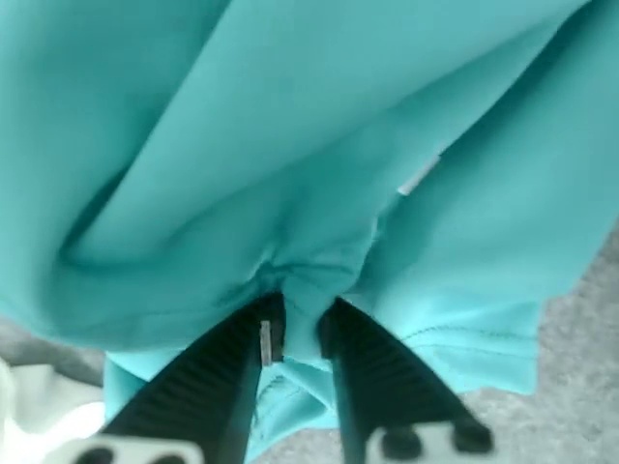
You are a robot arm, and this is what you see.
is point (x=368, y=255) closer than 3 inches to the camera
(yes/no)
No.
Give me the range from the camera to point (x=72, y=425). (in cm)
Close to 14.5 centimeters.
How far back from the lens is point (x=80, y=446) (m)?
Close to 0.072 meters.
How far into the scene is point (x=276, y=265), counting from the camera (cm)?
Somewhere near 12.4 centimeters.
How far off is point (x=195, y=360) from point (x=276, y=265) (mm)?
I'd say 35 millimeters.
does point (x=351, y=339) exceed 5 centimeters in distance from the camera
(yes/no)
Yes.
